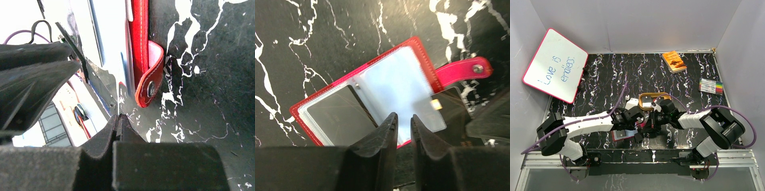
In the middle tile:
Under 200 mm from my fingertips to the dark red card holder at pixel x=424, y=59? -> yes
